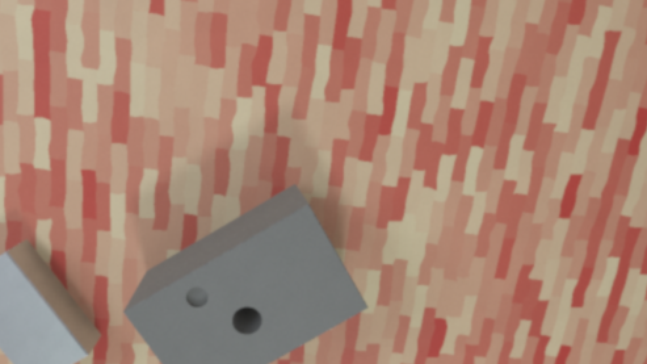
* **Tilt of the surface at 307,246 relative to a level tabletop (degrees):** 0
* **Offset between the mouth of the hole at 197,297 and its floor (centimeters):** 0.3
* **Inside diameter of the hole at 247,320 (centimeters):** 1.4
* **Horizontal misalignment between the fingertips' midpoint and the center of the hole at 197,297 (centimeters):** 2.6
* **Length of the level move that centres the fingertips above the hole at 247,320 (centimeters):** 2.3
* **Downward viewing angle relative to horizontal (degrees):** 77
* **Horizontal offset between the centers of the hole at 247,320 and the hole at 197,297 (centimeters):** 2.7
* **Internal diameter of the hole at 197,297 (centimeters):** 1.0
